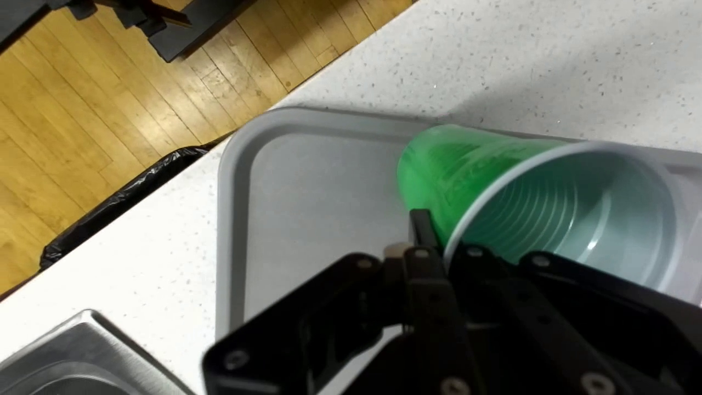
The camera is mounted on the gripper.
Depth to the wooden floor at (83,136), please. I need it in m. Reply in plain English.
It's about 1.118 metres away.

Depth to the spot at pixel (166,178), please. I need it in m. Reply in plain English.
It's about 0.670 metres away.

Depth to the spot at pixel (103,55), please. I need it in m. Reply in plain English.
It's about 1.054 metres away.

Depth to the spot at pixel (79,322), please. I need it in m. Reply in plain English.
It's about 0.330 metres away.

Depth to the spot at pixel (464,244), please. I need it in m. Reply in plain English.
It's about 0.138 metres away.

Depth to the spot at pixel (185,308), please. I need it in m. Reply in plain English.
It's about 0.336 metres away.

What's the depth to the spot at pixel (137,90) in m? Reply in plain English.
Around 1.089 metres.

